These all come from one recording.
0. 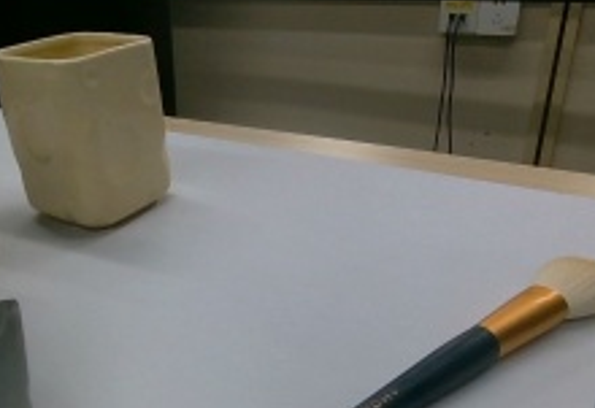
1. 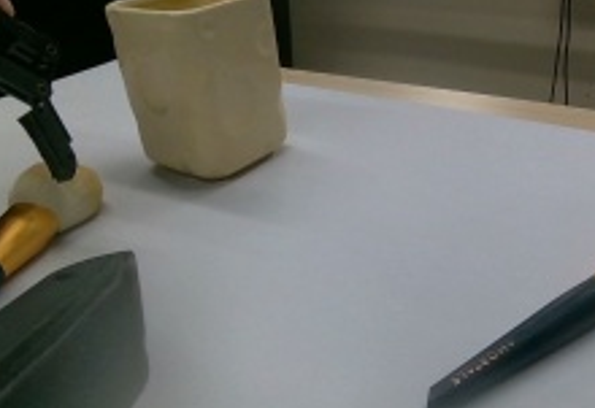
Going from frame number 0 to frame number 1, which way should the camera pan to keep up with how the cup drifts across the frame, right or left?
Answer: right
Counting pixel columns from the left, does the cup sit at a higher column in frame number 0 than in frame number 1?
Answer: no
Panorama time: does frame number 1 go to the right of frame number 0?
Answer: no
